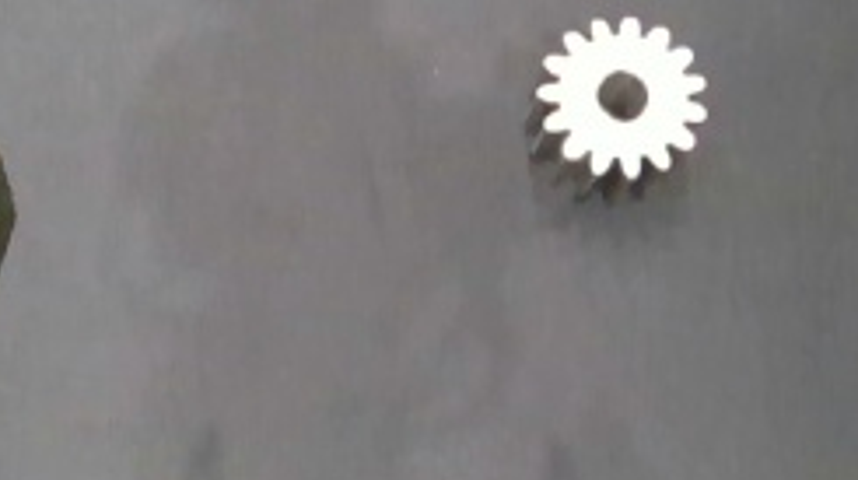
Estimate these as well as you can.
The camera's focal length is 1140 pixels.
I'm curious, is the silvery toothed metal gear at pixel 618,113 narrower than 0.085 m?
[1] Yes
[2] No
1
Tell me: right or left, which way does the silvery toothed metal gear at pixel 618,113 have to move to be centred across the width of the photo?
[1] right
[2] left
2
